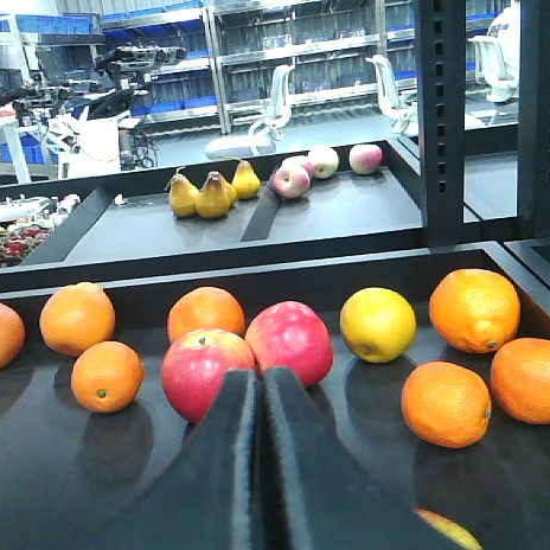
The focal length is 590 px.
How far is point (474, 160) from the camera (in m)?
1.470
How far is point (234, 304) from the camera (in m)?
0.712
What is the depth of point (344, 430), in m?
0.566
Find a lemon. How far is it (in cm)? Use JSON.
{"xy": [377, 319], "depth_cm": 63.3}
